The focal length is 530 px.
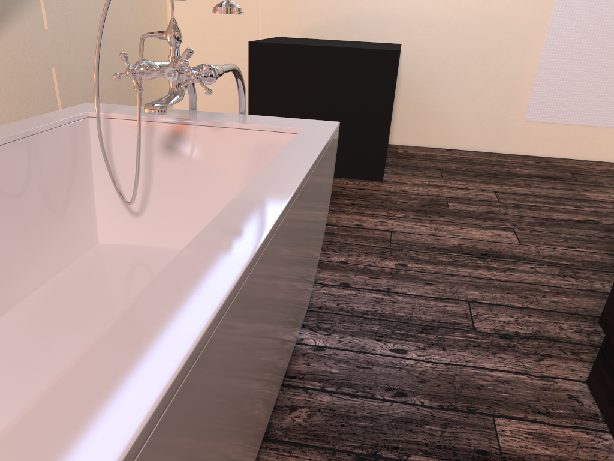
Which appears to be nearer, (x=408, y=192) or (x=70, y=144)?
(x=70, y=144)

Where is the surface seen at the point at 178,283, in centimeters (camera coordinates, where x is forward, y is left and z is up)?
(61, 15, -4)

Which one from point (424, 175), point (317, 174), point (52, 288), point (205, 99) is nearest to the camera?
point (317, 174)

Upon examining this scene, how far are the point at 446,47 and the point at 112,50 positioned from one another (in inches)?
93.3

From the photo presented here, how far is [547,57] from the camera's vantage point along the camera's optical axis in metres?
3.87

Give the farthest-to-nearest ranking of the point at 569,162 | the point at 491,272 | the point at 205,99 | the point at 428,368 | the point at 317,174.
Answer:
1. the point at 205,99
2. the point at 569,162
3. the point at 491,272
4. the point at 428,368
5. the point at 317,174

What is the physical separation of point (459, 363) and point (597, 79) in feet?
10.5

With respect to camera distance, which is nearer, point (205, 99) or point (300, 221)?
point (300, 221)

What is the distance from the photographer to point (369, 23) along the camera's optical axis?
398cm

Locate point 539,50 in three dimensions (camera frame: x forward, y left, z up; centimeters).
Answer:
(386, -169, 146)

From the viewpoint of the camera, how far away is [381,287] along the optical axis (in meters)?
2.04

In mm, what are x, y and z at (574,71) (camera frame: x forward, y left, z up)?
(3874, -1948, 1316)

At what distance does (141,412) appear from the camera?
1.38ft

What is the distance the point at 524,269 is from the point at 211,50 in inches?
123

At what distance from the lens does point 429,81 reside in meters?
4.08

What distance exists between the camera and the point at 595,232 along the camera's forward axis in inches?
106

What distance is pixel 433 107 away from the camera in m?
4.15

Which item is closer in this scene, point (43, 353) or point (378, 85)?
point (43, 353)

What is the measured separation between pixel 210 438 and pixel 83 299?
80 centimetres

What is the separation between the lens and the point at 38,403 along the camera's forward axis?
42cm

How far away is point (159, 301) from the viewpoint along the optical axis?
1.88 ft

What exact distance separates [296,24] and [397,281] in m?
2.75

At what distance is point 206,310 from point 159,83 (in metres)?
4.04
